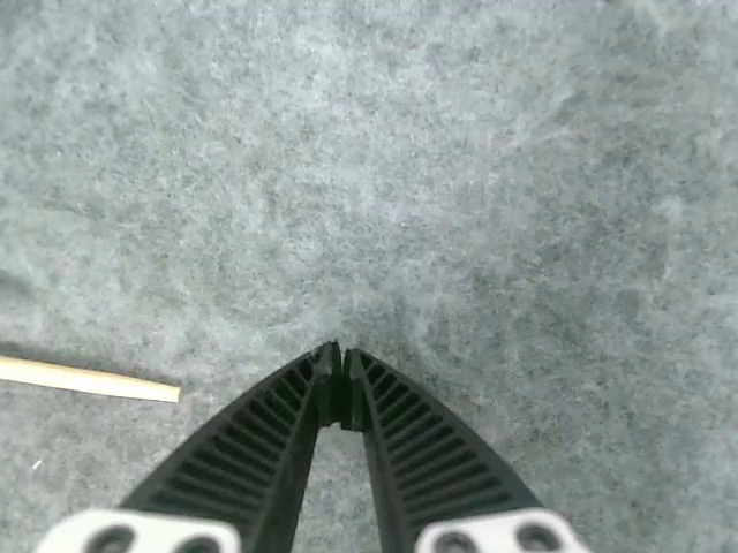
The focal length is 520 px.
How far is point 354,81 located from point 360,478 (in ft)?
0.349

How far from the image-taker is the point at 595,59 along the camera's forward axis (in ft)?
0.464

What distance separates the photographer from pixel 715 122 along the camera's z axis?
0.453 feet

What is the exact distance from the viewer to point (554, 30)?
0.143 m

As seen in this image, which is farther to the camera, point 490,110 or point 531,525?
point 490,110

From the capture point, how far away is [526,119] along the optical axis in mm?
141

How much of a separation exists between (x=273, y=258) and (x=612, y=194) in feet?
0.299

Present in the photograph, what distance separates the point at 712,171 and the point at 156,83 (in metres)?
0.152

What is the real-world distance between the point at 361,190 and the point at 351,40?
43 millimetres

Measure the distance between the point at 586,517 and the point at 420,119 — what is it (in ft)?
0.365

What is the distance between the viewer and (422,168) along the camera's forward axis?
141 millimetres

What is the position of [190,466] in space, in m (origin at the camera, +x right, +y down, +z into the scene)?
(-0.029, 0.032, 0.087)

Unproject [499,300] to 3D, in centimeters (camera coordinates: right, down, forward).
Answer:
(3.5, 0.8, 13.7)

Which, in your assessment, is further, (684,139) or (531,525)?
(684,139)

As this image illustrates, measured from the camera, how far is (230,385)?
0.457 feet

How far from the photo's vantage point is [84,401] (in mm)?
141

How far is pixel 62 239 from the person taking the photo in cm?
14.6

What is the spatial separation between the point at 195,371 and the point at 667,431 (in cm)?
12.2

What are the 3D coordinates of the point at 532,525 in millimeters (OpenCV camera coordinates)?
(23, 35, 73)

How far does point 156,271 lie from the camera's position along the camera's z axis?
14.3 centimetres
